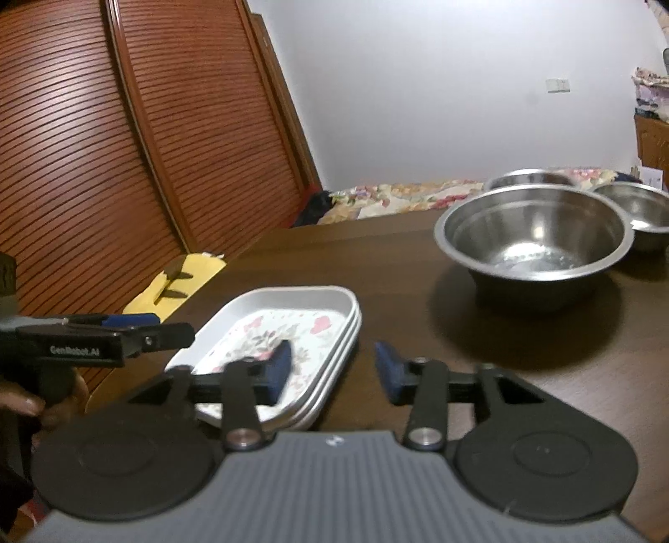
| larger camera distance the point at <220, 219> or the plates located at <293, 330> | The point at <220, 219> |
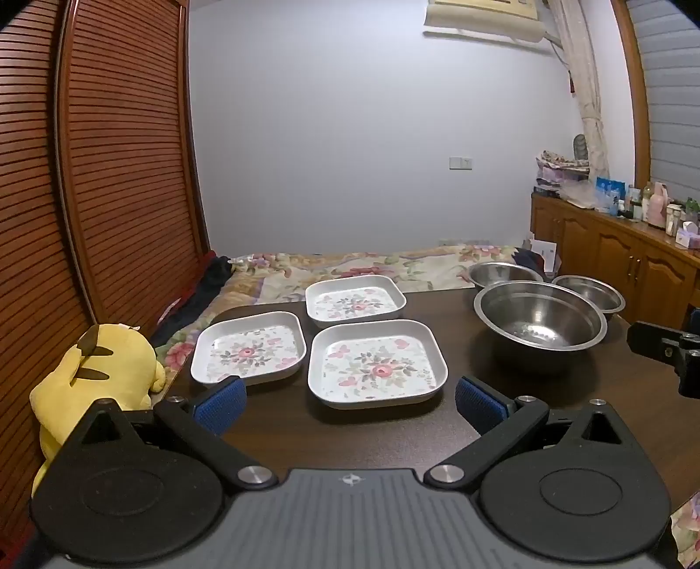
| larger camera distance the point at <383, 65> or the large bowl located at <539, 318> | The point at <383, 65> |
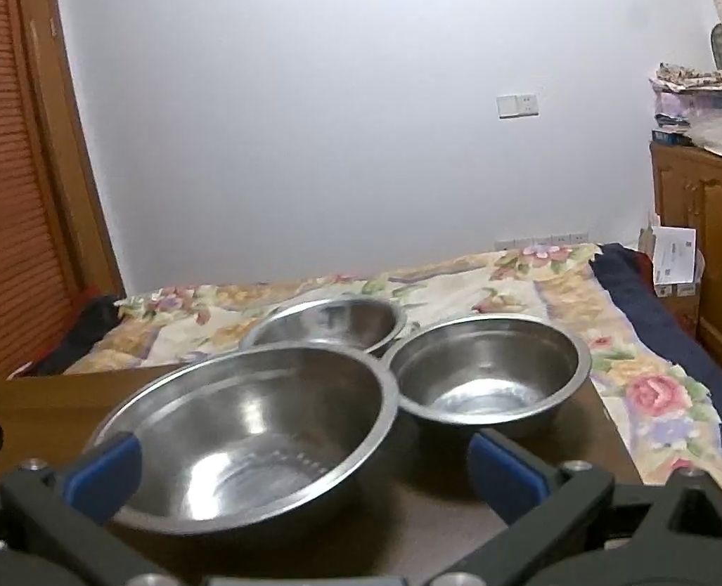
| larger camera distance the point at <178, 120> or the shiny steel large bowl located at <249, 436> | The point at <178, 120> |
